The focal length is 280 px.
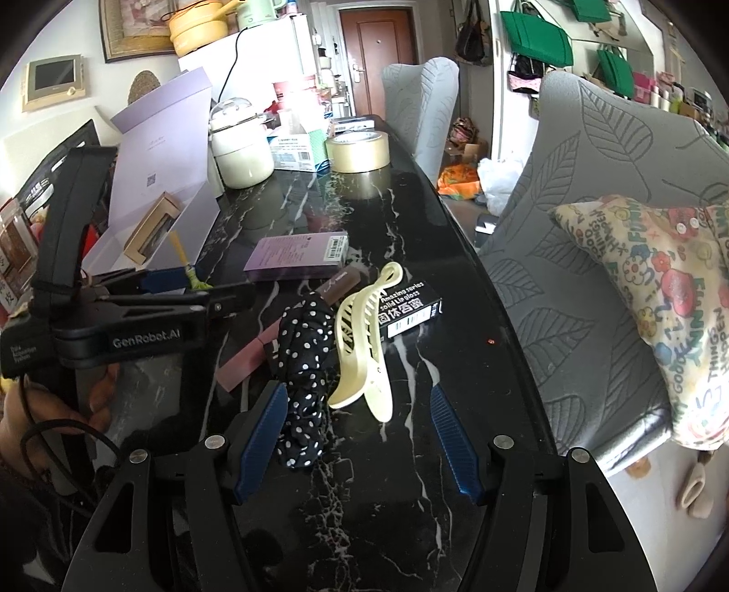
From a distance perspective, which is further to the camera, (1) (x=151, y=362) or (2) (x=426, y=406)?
(1) (x=151, y=362)

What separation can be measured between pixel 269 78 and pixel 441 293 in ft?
3.36

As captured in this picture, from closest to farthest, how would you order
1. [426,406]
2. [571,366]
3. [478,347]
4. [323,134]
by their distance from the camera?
[426,406] → [478,347] → [571,366] → [323,134]

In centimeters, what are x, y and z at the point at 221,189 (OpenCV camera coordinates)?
(-25.3, -19.3, 43.0)

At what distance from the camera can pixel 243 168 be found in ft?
1.32

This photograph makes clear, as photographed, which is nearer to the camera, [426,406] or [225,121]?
[426,406]

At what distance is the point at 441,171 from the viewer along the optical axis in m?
1.87

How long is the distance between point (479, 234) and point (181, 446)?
148.7 centimetres

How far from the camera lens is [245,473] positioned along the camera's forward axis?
0.205 feet

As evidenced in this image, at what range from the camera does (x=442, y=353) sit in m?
0.17

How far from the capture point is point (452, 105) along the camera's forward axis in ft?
1.48

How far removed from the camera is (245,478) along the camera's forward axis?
0.06m

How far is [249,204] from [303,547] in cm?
41.4

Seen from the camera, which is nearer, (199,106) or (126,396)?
(126,396)

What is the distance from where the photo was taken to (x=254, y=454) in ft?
0.24

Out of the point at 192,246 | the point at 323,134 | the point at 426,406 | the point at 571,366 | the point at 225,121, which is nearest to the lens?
the point at 426,406

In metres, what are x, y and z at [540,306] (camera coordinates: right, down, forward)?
(0.224, 0.010, 0.307)

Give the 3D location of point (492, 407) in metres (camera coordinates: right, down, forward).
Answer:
(0.075, 0.064, 0.141)

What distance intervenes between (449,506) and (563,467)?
0.238 feet

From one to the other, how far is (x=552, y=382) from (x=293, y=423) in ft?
0.96

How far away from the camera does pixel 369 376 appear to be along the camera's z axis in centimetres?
13.3

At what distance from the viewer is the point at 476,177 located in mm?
1708
